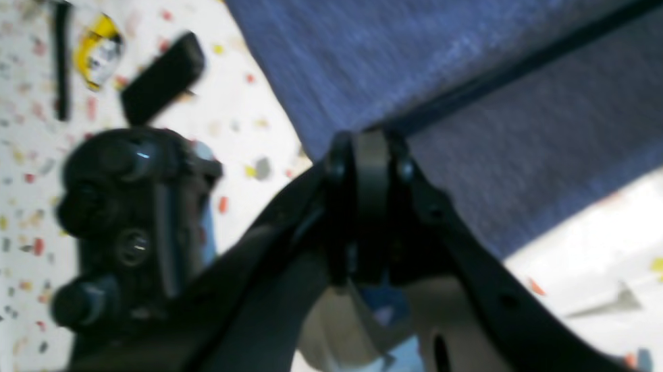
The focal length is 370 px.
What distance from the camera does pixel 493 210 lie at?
13.9 cm

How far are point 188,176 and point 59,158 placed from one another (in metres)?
0.185

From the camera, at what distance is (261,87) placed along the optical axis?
0.209 m

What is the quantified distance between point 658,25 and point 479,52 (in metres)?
0.061

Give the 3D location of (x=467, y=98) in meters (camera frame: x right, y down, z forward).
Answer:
(0.058, -0.038, 0.151)

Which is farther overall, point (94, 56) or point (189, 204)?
point (94, 56)

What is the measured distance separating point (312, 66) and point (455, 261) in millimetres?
148

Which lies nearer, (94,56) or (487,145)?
(487,145)

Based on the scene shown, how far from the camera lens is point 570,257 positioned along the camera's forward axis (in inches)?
4.94

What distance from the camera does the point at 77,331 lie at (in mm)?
177

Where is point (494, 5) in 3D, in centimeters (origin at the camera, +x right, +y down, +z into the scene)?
(6.8, -7.6, 14.7)

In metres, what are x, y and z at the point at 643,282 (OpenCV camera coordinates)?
(0.106, 0.033, 0.114)

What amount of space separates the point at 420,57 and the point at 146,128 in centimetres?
13.8

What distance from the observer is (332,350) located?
165 millimetres

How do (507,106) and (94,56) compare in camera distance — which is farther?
(94,56)

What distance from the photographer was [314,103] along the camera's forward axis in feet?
0.618

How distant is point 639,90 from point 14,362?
0.423 meters

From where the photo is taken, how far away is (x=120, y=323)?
171 mm

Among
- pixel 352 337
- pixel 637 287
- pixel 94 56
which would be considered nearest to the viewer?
pixel 637 287

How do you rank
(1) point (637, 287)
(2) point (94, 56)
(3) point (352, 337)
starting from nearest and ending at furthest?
(1) point (637, 287) < (3) point (352, 337) < (2) point (94, 56)

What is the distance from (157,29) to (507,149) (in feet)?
0.805

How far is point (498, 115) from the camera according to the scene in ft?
0.470

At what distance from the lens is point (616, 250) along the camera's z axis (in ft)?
0.390
